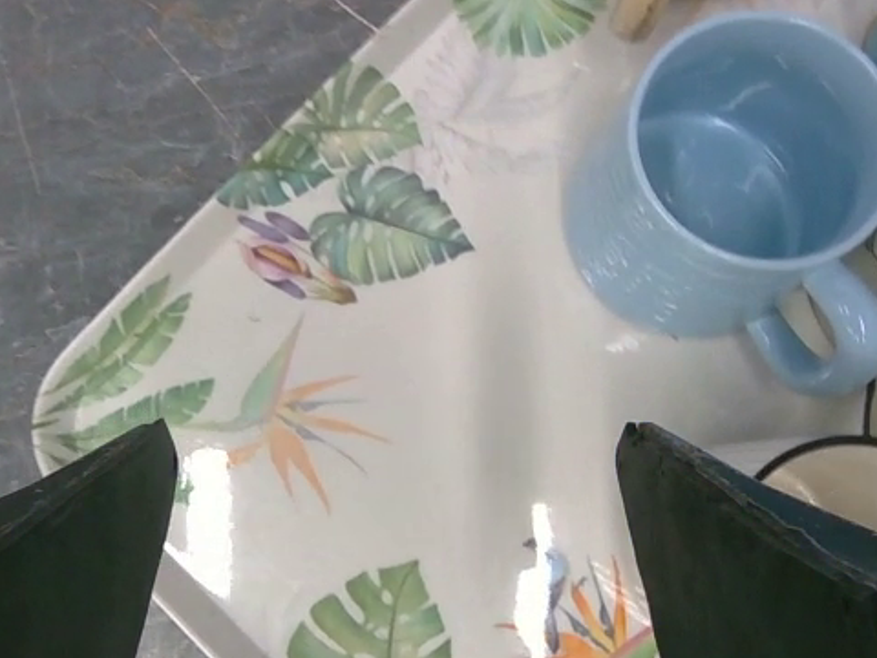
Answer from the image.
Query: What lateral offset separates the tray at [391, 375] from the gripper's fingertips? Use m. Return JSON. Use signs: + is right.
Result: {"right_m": -0.003}
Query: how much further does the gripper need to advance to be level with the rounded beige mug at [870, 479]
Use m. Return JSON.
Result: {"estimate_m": 0.038}
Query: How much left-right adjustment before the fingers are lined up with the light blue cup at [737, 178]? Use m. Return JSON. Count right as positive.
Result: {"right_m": 0.144}
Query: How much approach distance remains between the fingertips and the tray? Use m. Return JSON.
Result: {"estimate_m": 0.121}
